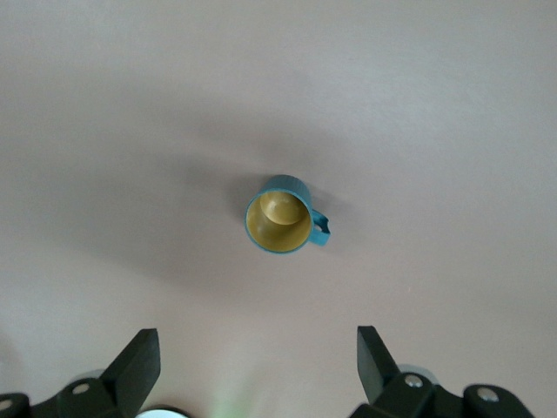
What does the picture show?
A blue mug with a yellow inside sits on a plain pale surface, with two black gripper fingers at the bottom edge.
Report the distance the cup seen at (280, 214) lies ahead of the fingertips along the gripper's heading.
Around 317 millimetres.
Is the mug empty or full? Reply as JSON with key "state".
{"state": "empty"}
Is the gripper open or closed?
The gripper is open.
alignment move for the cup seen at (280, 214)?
14 millimetres to the right; 17 millimetres up.
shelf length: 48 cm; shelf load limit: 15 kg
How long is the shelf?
48 cm
